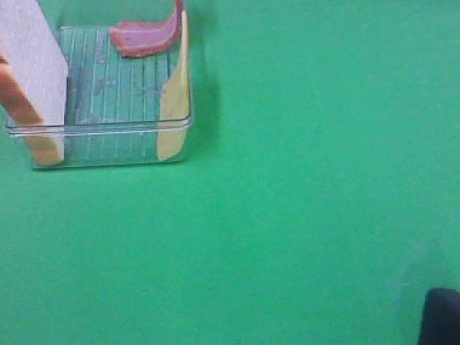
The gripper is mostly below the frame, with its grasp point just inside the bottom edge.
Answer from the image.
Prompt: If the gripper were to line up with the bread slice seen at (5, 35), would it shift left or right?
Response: left

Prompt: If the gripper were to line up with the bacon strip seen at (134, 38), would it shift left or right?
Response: left

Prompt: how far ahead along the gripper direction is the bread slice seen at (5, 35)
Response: 0.298 meters

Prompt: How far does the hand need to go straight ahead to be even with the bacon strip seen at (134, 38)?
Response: 0.447 meters

